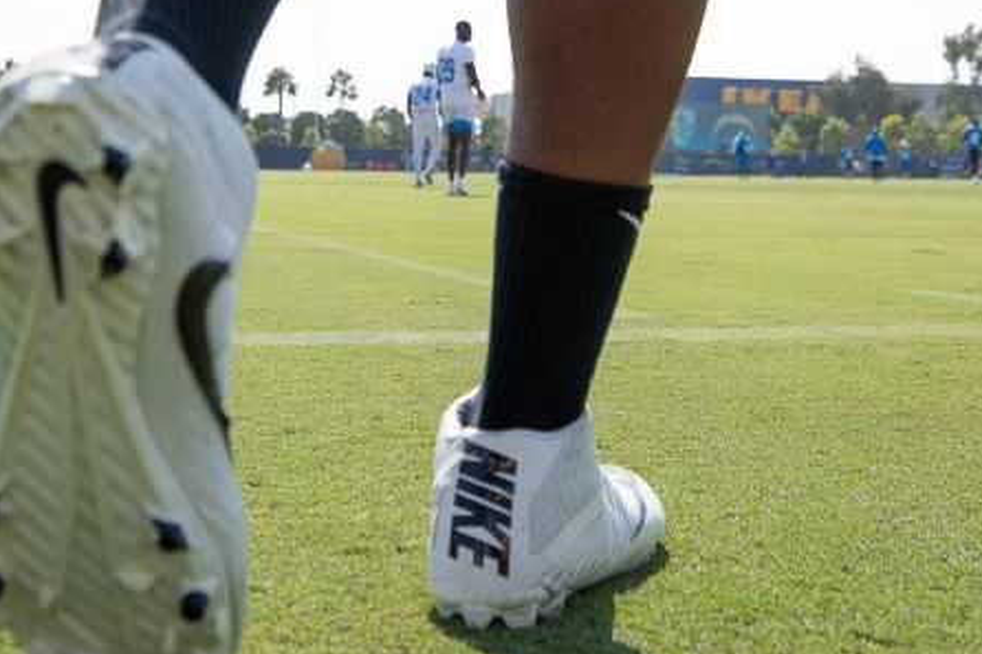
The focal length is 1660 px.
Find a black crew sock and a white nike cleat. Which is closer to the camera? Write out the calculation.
Black crew sock: at (553, 293), depth ~ 106.0 cm
White nike cleat: at (111, 379), depth ~ 70.1 cm
Depths: 70.1 < 106.0
Closer to the camera: white nike cleat
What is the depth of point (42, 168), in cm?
69.4
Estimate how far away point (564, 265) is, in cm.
105.7
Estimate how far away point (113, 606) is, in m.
0.71
